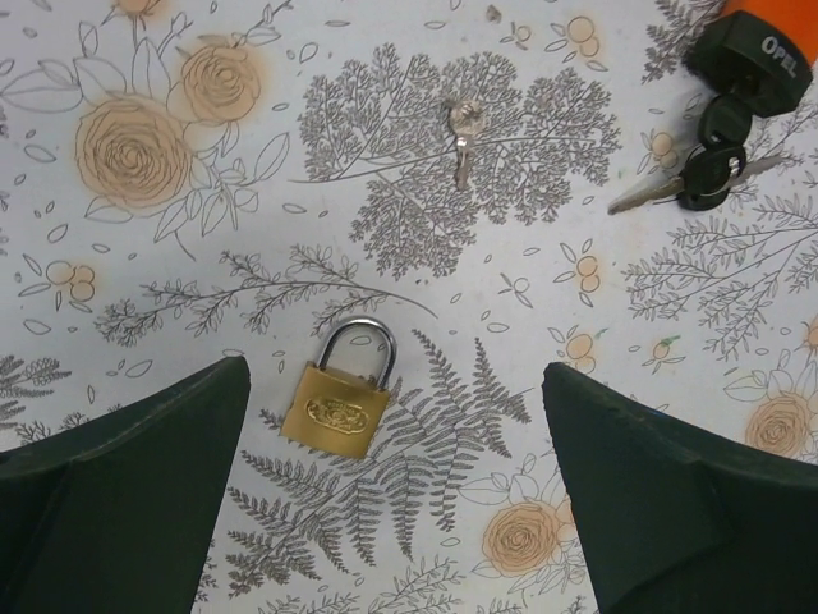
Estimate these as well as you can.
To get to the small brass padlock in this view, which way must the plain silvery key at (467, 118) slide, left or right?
left
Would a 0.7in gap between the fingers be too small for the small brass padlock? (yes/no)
yes
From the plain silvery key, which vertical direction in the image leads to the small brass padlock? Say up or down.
down
